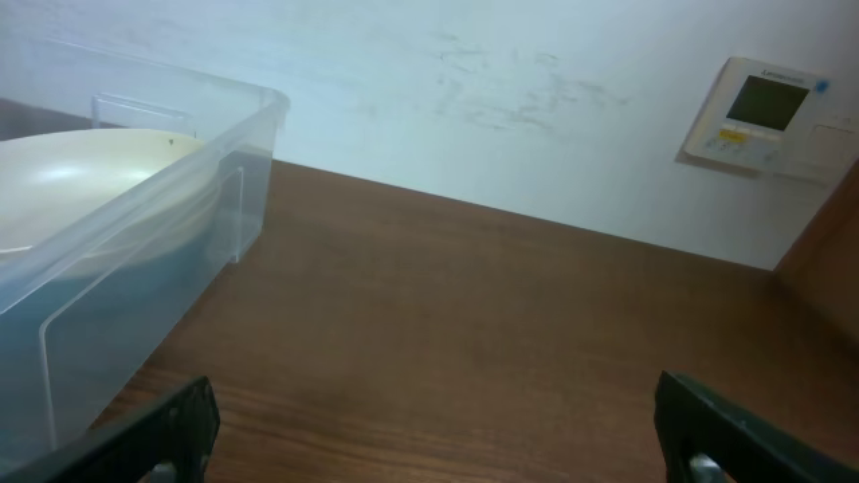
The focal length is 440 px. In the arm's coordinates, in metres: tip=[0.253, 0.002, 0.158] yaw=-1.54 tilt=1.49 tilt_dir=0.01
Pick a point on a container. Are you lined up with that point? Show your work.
Container: at (163, 201)
Where the gripper would land, going straight down: below the picture
Offset right in the picture ≈ -0.139 m
Offset up in the picture ≈ 0.155 m
Picture right, in the arm's axes = (cos(yaw), sin(yaw)) = (cos(-1.54), sin(-1.54)) = (0.031, -1.000)
Picture up, in the arm's axes = (-sin(yaw), cos(yaw)) = (1.000, 0.031)
Move = offset right * picture right + offset up * picture up = -0.139 * (0.031, -1.000) + 0.155 * (1.000, 0.031) = (0.151, 0.144) m
Goal = tip + move = (0.253, 0.002) + (0.151, 0.144) = (0.404, 0.146) m
Length of the move = sqrt(0.151^2 + 0.144^2) = 0.209 m
Lined up (within 0.02 m)? 0.209 >= 0.02, so no
